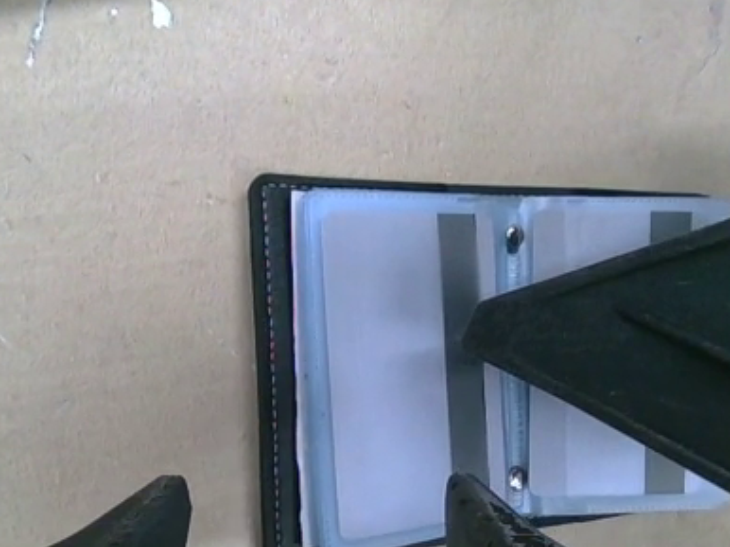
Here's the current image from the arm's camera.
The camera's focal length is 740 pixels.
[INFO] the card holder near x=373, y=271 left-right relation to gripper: right
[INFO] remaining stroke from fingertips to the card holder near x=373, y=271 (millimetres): 69
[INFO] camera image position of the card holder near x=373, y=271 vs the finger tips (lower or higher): higher
